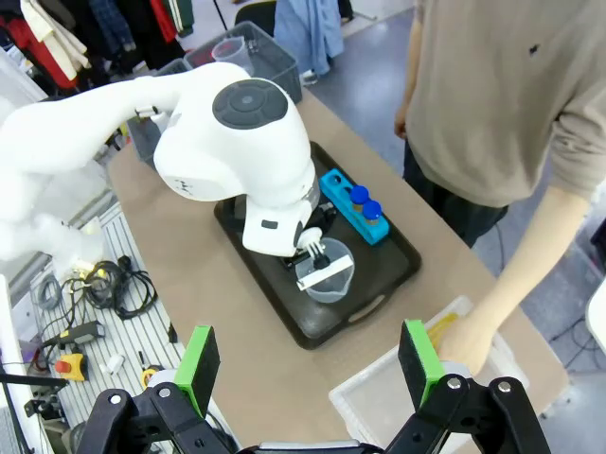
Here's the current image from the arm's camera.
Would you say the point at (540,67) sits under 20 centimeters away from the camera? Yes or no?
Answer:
No
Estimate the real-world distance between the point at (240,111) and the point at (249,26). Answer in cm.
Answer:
About 76.0 centimeters
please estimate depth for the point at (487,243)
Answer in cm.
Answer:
About 153.4 centimeters
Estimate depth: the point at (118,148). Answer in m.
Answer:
About 2.048 meters
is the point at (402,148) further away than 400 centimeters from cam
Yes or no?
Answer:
No
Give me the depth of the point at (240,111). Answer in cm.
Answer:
About 30.5 centimeters
